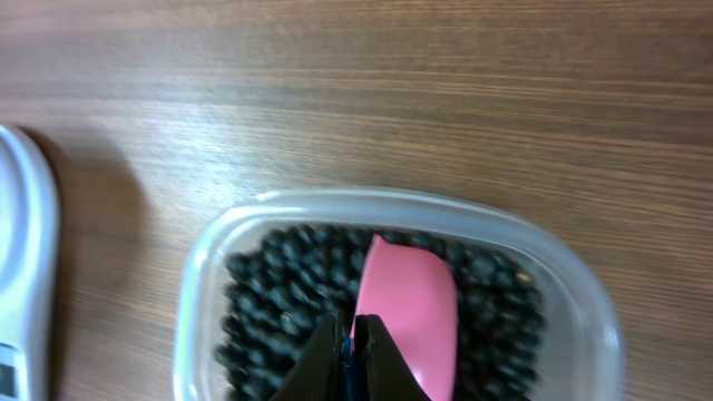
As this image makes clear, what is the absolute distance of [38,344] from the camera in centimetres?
25.8

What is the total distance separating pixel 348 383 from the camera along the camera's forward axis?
2.94 inches

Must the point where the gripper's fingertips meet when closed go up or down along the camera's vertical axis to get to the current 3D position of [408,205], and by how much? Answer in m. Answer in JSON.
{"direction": "up", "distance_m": 0.032}

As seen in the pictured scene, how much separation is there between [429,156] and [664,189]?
4.31 inches

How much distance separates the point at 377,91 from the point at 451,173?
0.063 metres

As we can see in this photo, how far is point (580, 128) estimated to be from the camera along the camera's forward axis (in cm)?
17.7

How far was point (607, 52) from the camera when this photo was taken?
175 mm

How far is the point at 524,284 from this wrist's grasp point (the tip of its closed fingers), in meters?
0.093

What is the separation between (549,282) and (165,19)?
0.293 meters

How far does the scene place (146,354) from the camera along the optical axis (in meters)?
0.245

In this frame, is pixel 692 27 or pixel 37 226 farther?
pixel 37 226

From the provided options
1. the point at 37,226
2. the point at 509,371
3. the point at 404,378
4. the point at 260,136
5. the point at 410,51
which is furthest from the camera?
the point at 37,226

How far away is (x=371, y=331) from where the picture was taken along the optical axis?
80mm

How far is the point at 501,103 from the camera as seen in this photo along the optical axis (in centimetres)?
18.8

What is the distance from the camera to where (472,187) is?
190mm

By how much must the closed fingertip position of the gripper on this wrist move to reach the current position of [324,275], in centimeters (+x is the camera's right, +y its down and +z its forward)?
(-1.3, 0.0, 7.2)

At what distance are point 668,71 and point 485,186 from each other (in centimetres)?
9.7

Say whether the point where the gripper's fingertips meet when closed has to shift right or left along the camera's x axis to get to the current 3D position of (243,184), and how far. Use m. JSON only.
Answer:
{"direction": "left", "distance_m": 0.069}

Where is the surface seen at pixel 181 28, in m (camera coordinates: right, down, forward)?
(-0.119, -0.118, 0.248)

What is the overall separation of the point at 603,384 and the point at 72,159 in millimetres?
366

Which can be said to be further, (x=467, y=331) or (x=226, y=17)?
(x=226, y=17)

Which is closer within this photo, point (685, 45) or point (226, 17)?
point (685, 45)

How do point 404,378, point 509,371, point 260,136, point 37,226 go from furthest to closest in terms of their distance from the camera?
point 37,226
point 260,136
point 509,371
point 404,378

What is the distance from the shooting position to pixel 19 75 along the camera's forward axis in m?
0.292

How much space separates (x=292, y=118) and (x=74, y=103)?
18.5 centimetres

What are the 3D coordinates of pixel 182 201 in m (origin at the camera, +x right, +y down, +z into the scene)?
(-0.115, 0.001, 0.242)

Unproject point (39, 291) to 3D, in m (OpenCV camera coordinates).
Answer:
(-0.225, 0.066, 0.256)
